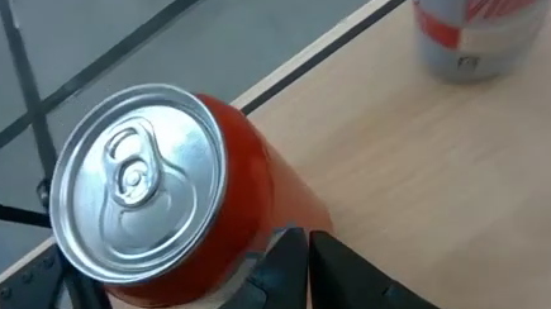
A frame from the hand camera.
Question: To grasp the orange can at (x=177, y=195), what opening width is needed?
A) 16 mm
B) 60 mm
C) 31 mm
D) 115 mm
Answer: B

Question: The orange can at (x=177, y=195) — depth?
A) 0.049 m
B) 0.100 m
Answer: B

